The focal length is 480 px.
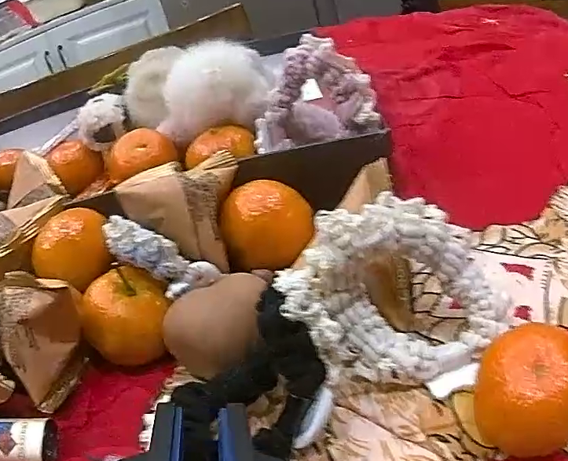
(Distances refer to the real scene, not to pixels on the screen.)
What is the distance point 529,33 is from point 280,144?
0.352 m

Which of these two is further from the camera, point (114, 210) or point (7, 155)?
point (7, 155)

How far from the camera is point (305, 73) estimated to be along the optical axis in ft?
0.748

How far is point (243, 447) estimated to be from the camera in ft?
0.309

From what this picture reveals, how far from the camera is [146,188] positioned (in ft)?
0.595

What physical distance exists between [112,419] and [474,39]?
0.435 m

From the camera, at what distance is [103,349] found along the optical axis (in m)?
0.172

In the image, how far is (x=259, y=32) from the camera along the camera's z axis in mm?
1222

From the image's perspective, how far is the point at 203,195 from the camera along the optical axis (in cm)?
18.9

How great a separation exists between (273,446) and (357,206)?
0.277 feet

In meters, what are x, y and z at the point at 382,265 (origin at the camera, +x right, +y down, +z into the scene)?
(0.033, 0.011, 0.159)

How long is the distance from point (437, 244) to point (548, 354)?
0.049m

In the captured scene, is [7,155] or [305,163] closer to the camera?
[305,163]

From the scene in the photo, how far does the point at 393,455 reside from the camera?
0.132 m

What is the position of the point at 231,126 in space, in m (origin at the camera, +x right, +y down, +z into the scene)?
(-0.027, -0.056, 0.254)

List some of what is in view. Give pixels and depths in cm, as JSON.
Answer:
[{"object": "lone tangerine", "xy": [533, 389], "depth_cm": 11.5}]

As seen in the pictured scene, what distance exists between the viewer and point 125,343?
0.170m

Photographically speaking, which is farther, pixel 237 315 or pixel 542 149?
pixel 542 149
